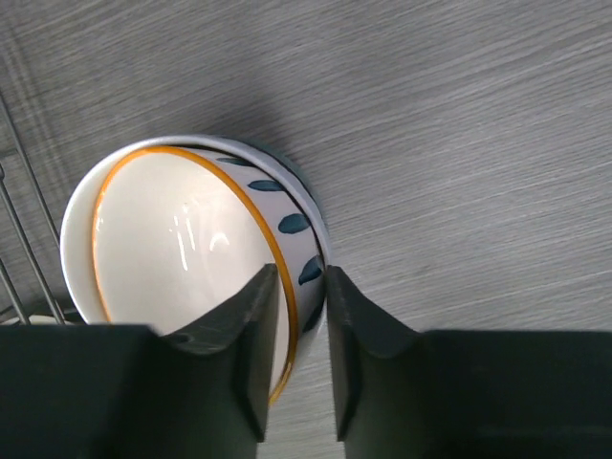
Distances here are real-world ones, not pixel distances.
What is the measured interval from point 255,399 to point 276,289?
5.1 centimetres

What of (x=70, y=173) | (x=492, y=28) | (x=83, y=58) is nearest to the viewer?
(x=492, y=28)

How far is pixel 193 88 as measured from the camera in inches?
8.97

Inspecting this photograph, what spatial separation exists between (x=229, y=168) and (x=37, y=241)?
0.695 feet

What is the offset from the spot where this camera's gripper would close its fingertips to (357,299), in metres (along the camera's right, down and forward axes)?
(0.017, 0.002, -0.045)

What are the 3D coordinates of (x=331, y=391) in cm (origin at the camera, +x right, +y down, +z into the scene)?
(1.8, 12.1, 27.9)

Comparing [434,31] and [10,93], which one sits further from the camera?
[10,93]

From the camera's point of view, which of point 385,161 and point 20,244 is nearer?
point 385,161

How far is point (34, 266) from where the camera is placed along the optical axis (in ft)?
0.885

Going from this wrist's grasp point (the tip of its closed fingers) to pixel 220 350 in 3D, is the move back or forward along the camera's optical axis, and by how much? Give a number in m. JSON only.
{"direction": "back", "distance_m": 0.086}

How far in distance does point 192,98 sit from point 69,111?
8.3 centimetres

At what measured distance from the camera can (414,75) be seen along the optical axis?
0.707 ft

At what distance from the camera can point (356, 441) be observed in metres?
0.077

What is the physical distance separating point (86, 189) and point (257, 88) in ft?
0.383

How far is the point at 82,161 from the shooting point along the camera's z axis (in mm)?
246

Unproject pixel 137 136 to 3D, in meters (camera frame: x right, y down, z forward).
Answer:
(-0.109, -0.060, 0.239)

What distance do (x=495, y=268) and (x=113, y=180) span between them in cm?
22.6

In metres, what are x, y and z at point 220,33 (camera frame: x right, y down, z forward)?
(-0.051, -0.115, 0.218)

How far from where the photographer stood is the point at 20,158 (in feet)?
0.817

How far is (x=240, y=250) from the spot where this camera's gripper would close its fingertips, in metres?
0.047

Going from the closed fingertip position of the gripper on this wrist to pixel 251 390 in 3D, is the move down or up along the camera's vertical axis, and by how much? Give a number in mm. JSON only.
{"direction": "down", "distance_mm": 17}

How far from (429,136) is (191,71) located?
0.149 m

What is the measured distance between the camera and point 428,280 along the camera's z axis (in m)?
0.248

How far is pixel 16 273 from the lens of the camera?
0.274 m

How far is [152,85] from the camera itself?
0.229 metres

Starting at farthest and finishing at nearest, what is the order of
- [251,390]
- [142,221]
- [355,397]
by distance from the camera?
[142,221] > [251,390] > [355,397]

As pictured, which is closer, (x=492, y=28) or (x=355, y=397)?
(x=355, y=397)
